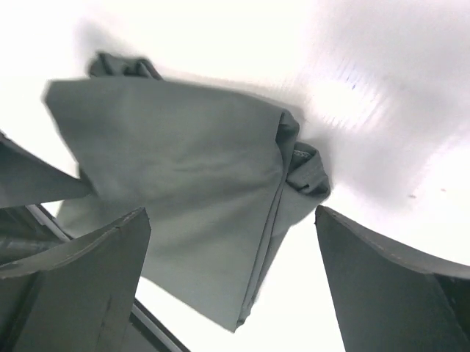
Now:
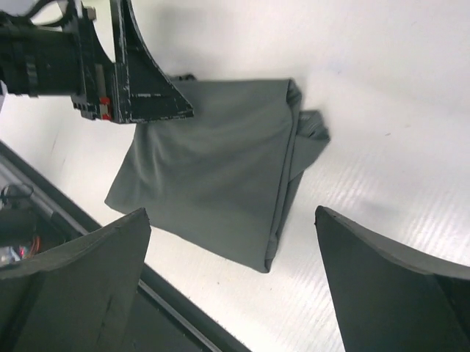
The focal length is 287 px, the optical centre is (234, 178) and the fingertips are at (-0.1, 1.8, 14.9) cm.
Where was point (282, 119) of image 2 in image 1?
[269, 167]
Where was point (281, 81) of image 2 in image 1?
[272, 110]
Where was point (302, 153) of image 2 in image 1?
[290, 207]
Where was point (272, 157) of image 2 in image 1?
[252, 214]
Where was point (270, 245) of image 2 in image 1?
[244, 307]
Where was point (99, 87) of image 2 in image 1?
out of view
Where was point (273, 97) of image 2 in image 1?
[259, 132]
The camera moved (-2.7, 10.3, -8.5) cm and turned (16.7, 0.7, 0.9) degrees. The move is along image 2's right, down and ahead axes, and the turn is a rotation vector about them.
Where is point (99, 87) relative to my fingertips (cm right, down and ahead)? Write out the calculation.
Match in image 1: out of view, so can't triangulate
Depth ≈ 25.4 cm
Right of the camera = (x − centre x) × depth ÷ focal length = (99 − 234) × 25.4 ÷ 287 = -11.9 cm
Down from the camera = (y − centre y) × depth ÷ focal length = (87 − 178) × 25.4 ÷ 287 = -8.1 cm
From the fingertips = (right, down, depth) − fingertips = (-11.9, -8.1, 25.4) − (-0.1, 1.8, 14.9) = (-11.8, -9.9, 10.5) cm
Is that point where the fingertips would close? no
